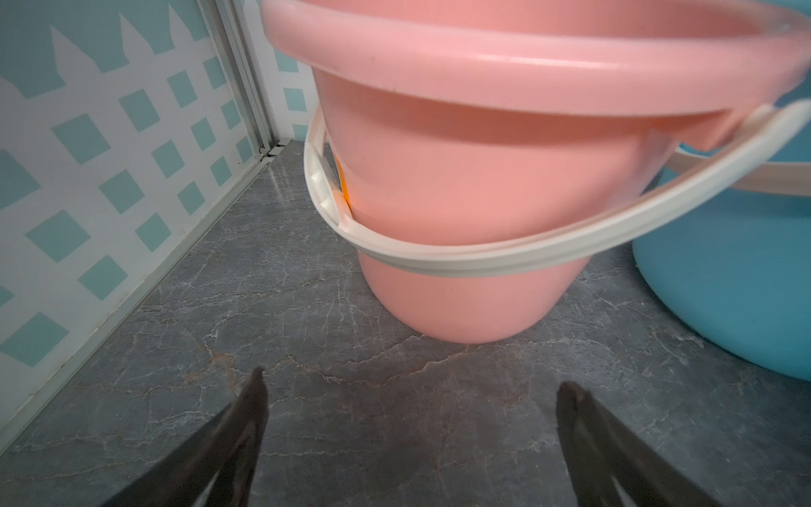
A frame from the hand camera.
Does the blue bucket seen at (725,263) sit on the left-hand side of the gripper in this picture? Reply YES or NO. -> NO.
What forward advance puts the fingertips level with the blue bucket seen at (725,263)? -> Around 9.3 cm.
